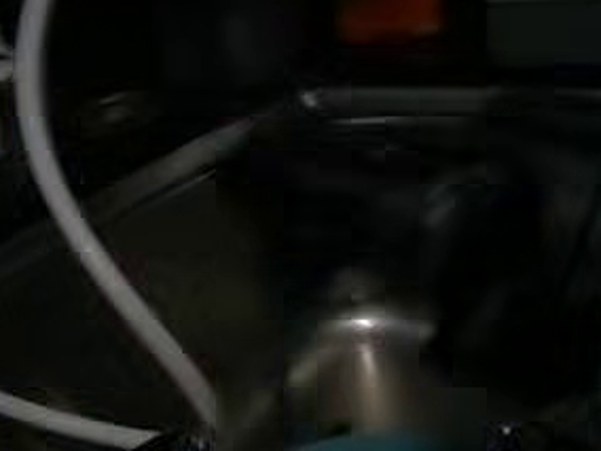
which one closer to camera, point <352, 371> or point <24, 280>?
Point <24, 280>
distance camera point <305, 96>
69.2 centimetres
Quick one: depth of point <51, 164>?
37.3 centimetres
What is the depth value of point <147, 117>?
60.7 centimetres
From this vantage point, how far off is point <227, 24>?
65.6 centimetres
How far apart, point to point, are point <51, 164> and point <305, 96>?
34.8 centimetres
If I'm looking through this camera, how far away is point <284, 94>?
68.5 centimetres
